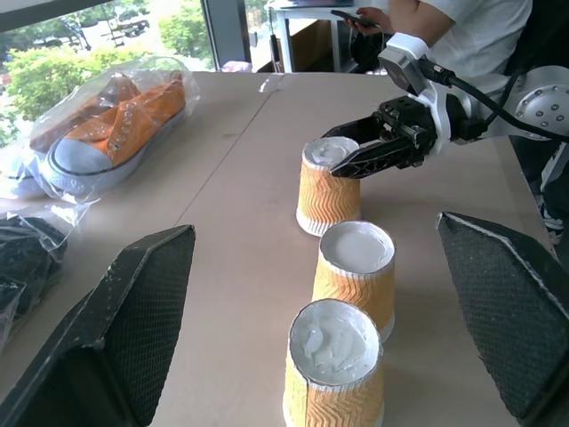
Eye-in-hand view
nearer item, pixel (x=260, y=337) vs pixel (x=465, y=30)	pixel (x=260, y=337)
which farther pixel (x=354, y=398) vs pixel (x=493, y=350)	pixel (x=354, y=398)
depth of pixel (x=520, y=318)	7 centimetres
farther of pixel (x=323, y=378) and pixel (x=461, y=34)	pixel (x=461, y=34)
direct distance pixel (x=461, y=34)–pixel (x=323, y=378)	98 centimetres
